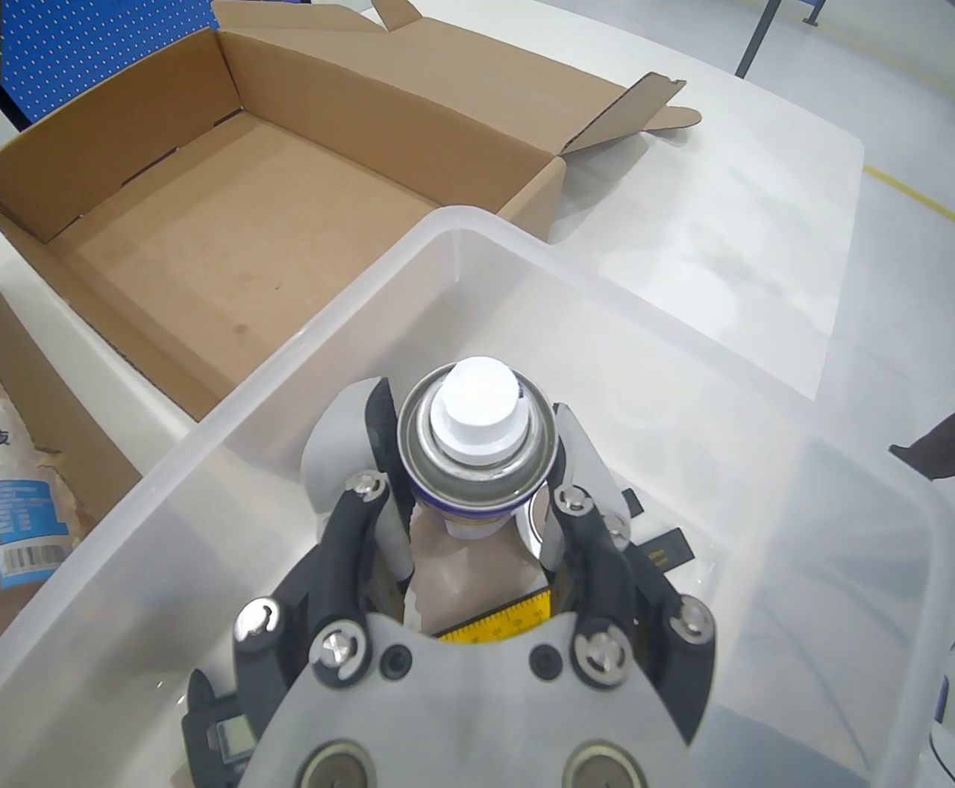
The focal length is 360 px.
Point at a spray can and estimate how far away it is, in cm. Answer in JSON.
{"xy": [475, 427], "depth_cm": 7.9}
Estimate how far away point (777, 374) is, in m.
0.221
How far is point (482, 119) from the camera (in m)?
0.204
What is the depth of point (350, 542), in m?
0.080
